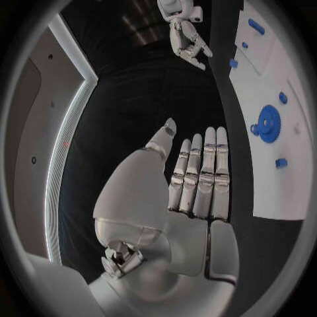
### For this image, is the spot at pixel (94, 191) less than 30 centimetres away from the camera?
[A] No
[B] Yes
[A]

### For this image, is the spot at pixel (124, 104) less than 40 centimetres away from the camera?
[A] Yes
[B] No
[B]

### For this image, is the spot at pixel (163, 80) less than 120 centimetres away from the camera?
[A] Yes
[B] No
[A]

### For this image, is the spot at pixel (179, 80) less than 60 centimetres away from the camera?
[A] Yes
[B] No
[B]

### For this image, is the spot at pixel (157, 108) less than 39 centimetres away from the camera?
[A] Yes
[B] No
[B]

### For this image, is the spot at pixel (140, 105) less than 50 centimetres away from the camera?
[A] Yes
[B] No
[B]

